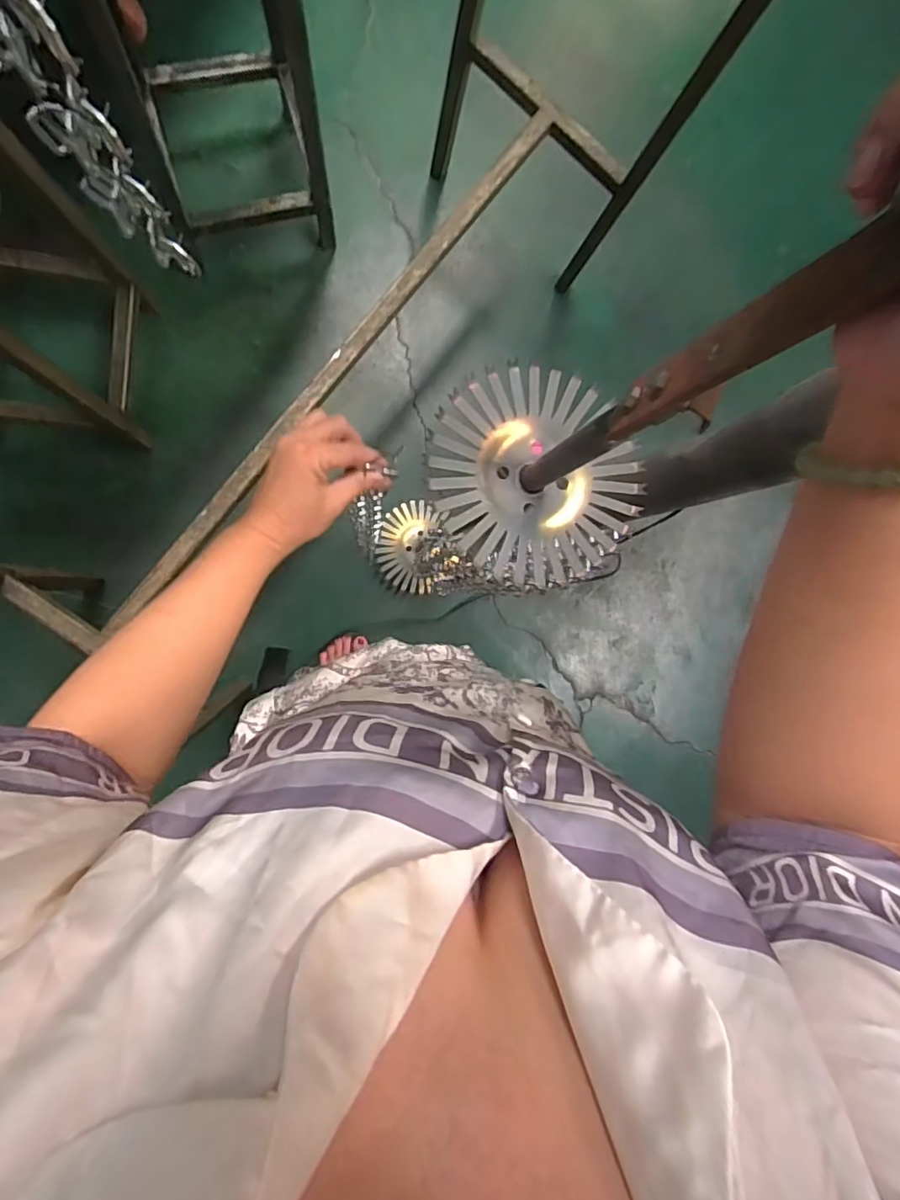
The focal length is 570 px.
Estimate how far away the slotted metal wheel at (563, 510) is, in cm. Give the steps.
Edges: (536, 366), (538, 590)
True size ≈ 21.1 cm
Size in pixels = √((538 - 536)² + (590 - 366)²) = 224 px
Distance from the camera = focal length × true size / size in pixels = 570 × 21.1 / 224 = 53.7 cm
